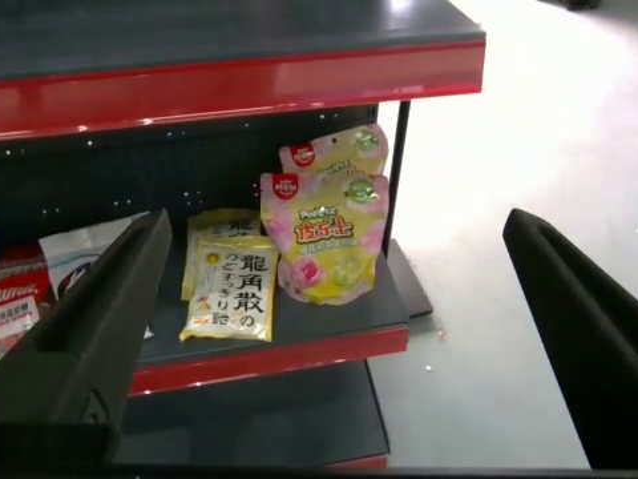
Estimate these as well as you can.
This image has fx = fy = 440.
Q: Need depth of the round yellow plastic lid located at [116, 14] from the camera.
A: not visible
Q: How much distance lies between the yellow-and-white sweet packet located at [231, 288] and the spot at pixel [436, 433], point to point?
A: 76.2 cm
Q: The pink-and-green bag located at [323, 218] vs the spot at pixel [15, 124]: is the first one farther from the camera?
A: yes
